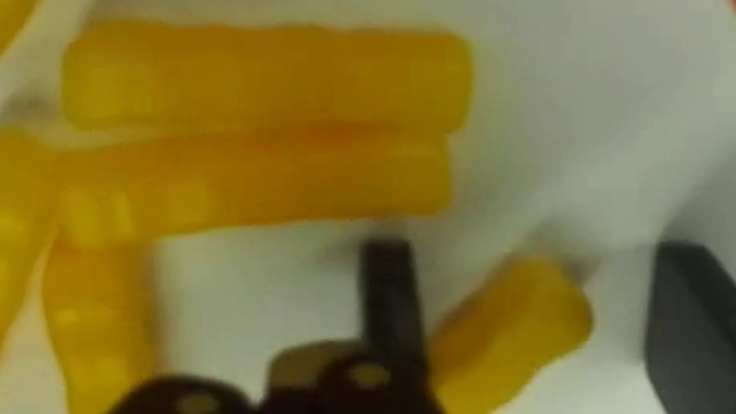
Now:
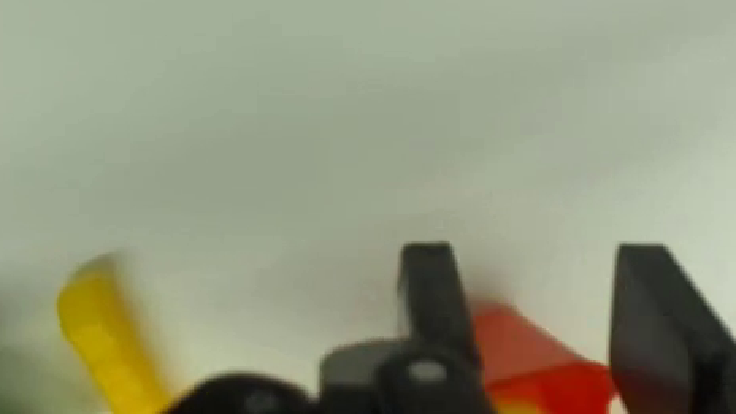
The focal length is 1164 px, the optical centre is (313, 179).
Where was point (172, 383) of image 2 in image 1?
out of view
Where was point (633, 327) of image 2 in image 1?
on the gripper
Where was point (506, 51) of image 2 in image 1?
out of view
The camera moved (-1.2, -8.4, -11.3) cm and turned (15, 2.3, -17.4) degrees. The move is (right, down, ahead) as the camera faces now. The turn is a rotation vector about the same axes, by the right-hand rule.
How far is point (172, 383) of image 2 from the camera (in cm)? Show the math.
Match in image 1: out of view, so can't triangulate
Depth by eye ≈ 26.4 cm
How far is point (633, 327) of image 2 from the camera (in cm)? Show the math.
Match in image 1: it moves with the camera, so can't triangulate
Depth by eye ≈ 16.4 cm
